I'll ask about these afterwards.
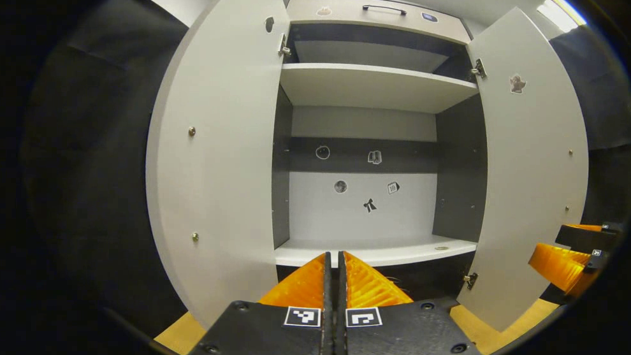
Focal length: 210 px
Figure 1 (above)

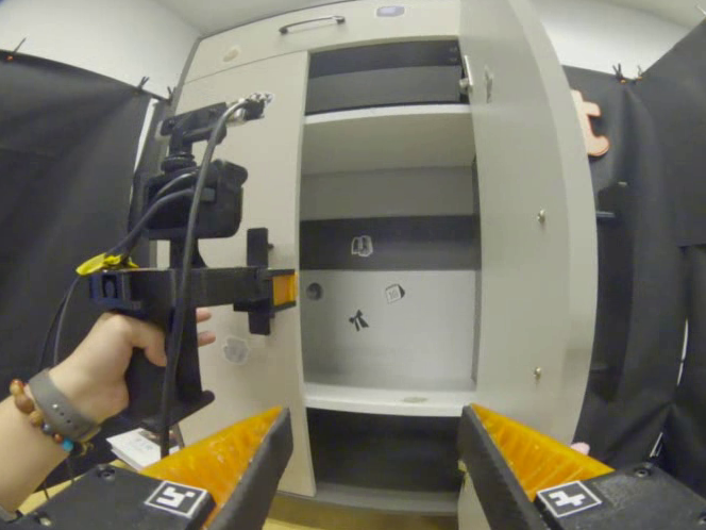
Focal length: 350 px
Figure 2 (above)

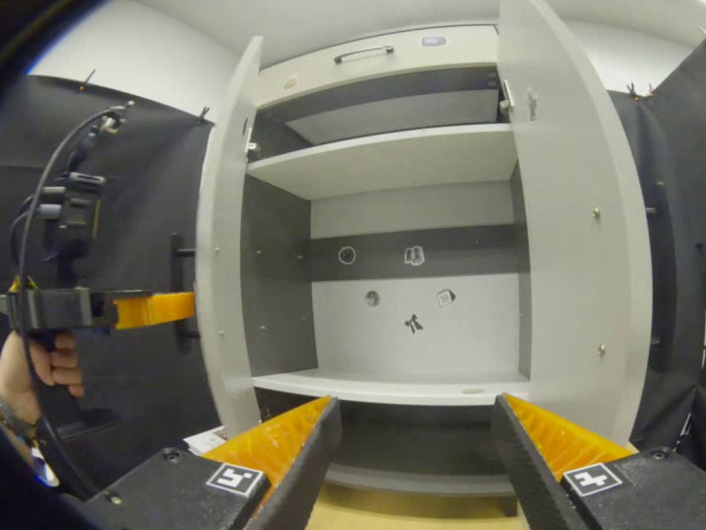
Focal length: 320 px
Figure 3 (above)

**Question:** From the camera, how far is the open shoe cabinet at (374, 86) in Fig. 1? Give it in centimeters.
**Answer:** The estimated depth of the open shoe cabinet at (374, 86) in Fig. 1 from the camera is 39.2 cm.

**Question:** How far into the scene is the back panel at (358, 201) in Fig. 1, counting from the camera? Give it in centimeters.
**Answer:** The back panel at (358, 201) in Fig. 1 is at a depth of 56.5 cm.

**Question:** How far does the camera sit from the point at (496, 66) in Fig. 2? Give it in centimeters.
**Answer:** The picture puts the point at (496, 66) in Fig. 2 at a depth of 22.3 cm.

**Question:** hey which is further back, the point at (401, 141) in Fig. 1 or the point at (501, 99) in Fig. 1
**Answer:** Between the point at (401, 141) in Fig. 1 and the point at (501, 99) in Fig. 1, the object deeper in the scene is the point at (401, 141) in Fig. 1.

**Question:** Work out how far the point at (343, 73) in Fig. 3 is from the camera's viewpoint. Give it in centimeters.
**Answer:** The picture puts the point at (343, 73) in Fig. 3 at a depth of 48.1 cm.

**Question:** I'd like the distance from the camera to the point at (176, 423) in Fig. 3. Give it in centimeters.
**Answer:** The distance from the camera to the point at (176, 423) in Fig. 3 comes out to 90.5 cm.

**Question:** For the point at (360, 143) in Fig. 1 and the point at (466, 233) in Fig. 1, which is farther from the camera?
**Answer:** Out of the point at (360, 143) in Fig. 1 and the point at (466, 233) in Fig. 1, the one further from the camera is the point at (360, 143) in Fig. 1.

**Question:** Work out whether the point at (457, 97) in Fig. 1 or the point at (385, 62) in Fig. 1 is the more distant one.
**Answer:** Out of the point at (457, 97) in Fig. 1 and the point at (385, 62) in Fig. 1, the one further from the camera is the point at (385, 62) in Fig. 1.

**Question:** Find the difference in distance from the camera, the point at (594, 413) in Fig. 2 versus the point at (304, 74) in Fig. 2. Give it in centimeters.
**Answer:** The point at (594, 413) in Fig. 2 sits deeper in the scene than the point at (304, 74) in Fig. 2, by 32.4 cm.

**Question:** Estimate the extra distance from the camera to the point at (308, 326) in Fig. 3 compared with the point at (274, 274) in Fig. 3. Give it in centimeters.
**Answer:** The point at (308, 326) in Fig. 3 sits deeper in the scene than the point at (274, 274) in Fig. 3, by 11.6 cm.

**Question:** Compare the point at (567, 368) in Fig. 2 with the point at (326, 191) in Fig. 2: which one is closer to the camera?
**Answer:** Comparing the point at (567, 368) in Fig. 2 with the point at (326, 191) in Fig. 2, the nearer to the camera is the point at (567, 368) in Fig. 2.

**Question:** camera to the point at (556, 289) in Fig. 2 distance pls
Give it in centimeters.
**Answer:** The picture puts the point at (556, 289) in Fig. 2 at a depth of 15.1 cm.

